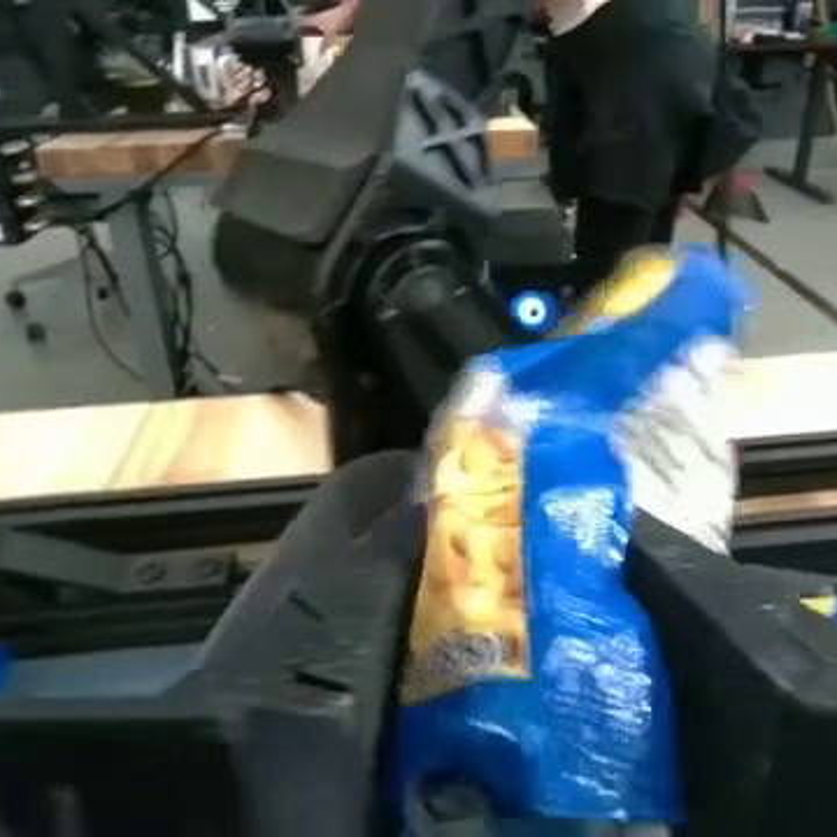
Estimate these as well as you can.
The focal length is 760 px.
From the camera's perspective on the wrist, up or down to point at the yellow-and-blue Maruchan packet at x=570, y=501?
up
